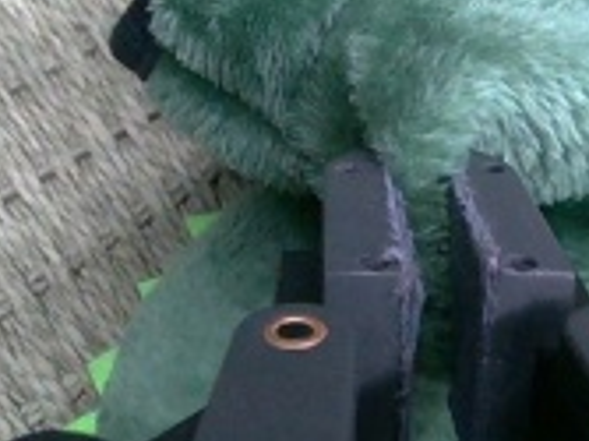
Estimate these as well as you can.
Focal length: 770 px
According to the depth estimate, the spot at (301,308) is 76 mm from the camera.
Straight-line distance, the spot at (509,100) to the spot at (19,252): 141 mm.
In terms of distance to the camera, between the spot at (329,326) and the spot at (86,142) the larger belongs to the spot at (86,142).
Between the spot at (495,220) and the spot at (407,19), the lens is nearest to the spot at (495,220).
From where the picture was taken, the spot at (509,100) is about 105 mm away.
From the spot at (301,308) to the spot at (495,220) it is 26 mm.
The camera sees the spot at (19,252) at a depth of 201 mm.
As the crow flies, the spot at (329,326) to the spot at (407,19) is 65 mm.
